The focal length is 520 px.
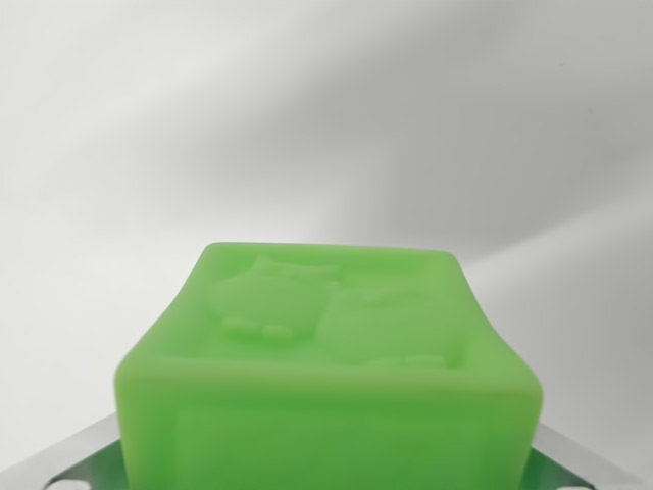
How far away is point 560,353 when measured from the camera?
21.6 cm

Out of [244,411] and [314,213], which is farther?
[314,213]

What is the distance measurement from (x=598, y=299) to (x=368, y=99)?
0.122 m

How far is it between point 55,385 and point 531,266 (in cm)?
20.4

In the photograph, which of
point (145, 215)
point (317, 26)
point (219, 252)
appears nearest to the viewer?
point (219, 252)

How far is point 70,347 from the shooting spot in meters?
0.216

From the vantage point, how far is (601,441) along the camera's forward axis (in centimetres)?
22.8

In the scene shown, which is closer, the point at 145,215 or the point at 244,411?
the point at 244,411

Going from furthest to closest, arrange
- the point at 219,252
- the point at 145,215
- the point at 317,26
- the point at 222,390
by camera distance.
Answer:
the point at 145,215 → the point at 317,26 → the point at 219,252 → the point at 222,390

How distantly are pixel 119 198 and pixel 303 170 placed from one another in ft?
0.233

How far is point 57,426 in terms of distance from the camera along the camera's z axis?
0.227 m

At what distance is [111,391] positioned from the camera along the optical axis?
223mm

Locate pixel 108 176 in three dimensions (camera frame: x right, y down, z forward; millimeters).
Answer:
(-85, -27, 195)

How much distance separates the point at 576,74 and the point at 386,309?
146 millimetres

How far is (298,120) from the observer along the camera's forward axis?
7.44 inches

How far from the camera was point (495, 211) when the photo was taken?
0.199 metres

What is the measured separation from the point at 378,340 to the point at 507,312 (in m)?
0.148

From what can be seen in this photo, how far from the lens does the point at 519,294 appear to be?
8.21 inches

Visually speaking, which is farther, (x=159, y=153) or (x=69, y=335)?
(x=69, y=335)

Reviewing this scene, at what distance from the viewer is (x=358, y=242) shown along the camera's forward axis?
0.202 m

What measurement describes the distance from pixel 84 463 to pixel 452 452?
55mm

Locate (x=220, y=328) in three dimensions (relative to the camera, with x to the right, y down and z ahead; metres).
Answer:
(-0.017, 0.012, 0.079)

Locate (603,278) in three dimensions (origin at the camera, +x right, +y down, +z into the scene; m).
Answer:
(0.107, 0.012, 0.206)
